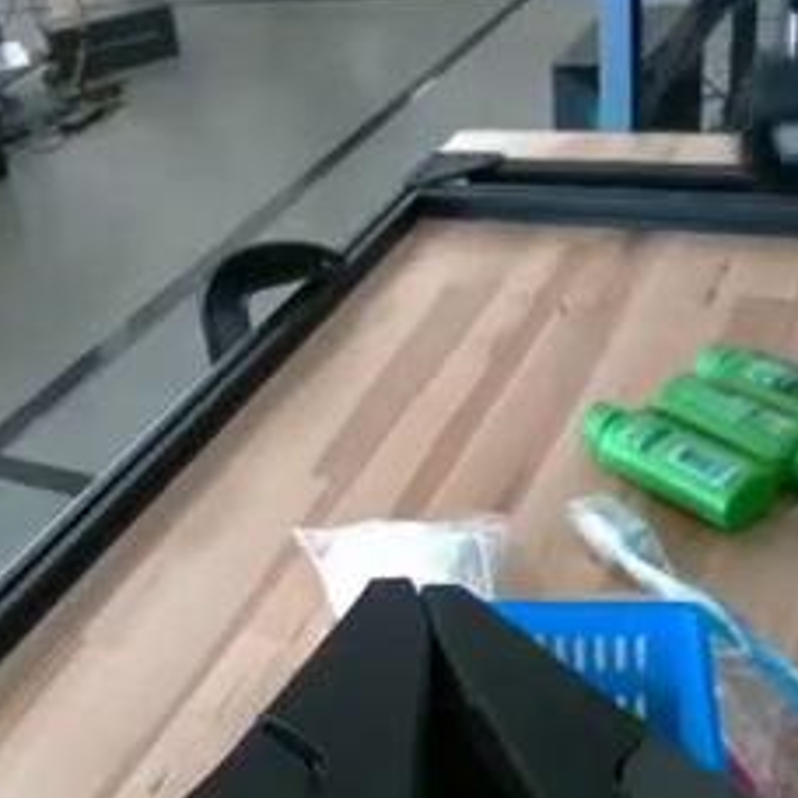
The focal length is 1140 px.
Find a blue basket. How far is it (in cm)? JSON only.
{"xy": [628, 642], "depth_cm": 40.7}
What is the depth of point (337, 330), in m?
0.746
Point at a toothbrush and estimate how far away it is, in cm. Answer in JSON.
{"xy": [621, 537], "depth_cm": 50.4}
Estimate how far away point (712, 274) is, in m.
0.733
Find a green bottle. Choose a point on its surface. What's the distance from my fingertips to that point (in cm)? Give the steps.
Where the fingertips would meet: pixel (417, 657), depth: about 11.0 cm
Green bottle: pixel (642, 446), depth: about 53.8 cm
Ahead = object depth - fingertip depth = 53.8 - 11.0 = 42.8 cm
Right of the fingertips: about 14.7 cm
Down from the fingertips: about -2.5 cm
Straight-line distance = sqrt(ahead^2 + right^2 + down^2) = sqrt(42.8^2 + 14.7^2 + (-2.5)^2) = 45.3 cm
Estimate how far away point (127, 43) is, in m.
5.280
